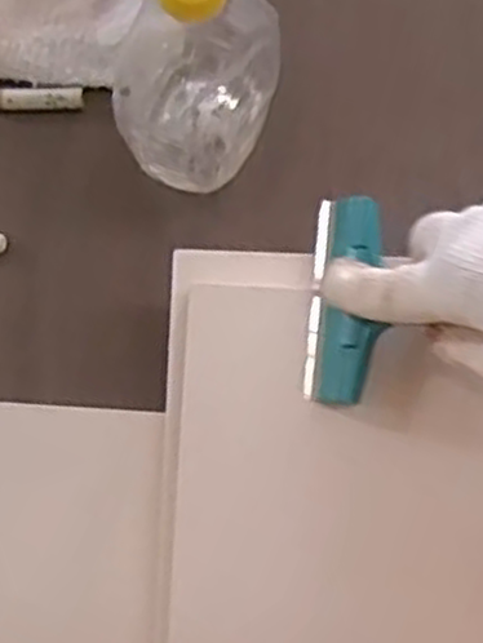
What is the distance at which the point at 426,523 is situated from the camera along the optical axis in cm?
45.2

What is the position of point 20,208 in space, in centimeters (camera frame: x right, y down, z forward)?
(-13.6, -6.9, 57.1)

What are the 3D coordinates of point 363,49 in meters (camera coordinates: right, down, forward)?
(0.079, -0.175, 0.593)

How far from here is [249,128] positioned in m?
0.542

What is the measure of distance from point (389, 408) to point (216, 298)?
0.101 meters

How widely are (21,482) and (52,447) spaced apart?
0.091 feet

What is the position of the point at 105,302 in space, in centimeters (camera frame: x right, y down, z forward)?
(-8.1, -1.1, 55.7)

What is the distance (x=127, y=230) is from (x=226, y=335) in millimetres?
141

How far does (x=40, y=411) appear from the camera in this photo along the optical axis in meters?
0.490

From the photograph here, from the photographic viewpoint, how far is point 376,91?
596 mm

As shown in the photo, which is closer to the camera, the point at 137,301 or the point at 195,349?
the point at 195,349

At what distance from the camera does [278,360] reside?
455 millimetres

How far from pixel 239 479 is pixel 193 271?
10.7 cm

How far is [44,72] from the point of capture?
579 mm

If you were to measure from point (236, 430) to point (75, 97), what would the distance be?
0.251m

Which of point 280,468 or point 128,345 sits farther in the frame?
point 128,345

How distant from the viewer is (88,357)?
0.547 m

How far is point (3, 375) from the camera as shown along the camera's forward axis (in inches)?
21.41

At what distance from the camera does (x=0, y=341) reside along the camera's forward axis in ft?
1.806

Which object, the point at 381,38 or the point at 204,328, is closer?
the point at 204,328

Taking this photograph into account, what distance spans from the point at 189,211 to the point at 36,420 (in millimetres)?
164
